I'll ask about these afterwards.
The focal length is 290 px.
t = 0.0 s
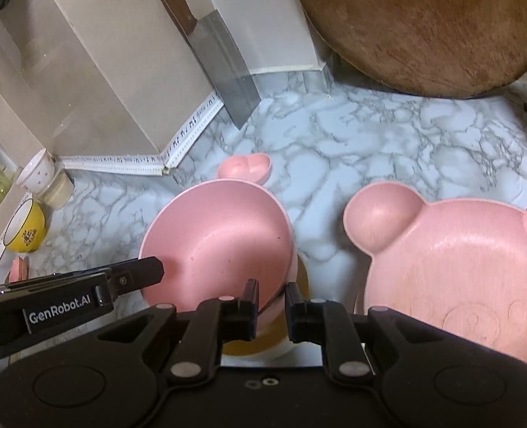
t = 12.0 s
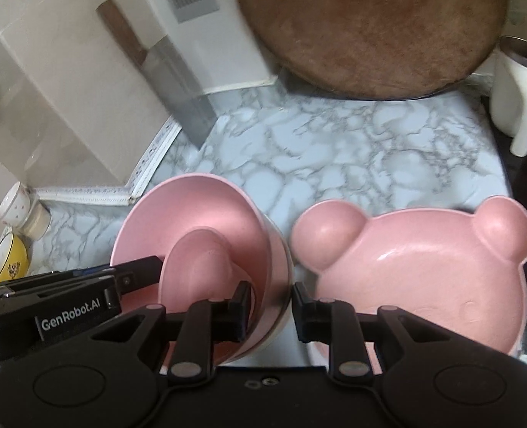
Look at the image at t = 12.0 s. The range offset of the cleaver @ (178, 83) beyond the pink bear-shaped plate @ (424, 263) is 188 mm.
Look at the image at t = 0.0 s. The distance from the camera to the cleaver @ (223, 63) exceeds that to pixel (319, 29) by 61 mm.
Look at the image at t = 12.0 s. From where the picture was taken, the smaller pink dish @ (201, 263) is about 178 mm away.
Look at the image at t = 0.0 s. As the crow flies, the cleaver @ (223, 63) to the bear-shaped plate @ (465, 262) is 418 mm.
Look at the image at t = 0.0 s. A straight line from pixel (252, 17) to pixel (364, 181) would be 311 mm long.
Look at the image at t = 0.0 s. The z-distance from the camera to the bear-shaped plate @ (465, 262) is 198 mm.
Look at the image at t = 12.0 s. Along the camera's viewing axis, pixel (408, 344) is 62 mm out.
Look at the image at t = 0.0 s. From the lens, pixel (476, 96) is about 335 mm away.
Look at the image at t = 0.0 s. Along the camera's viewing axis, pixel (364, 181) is 320 mm out.
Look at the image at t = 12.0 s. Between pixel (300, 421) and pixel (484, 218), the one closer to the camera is pixel (300, 421).
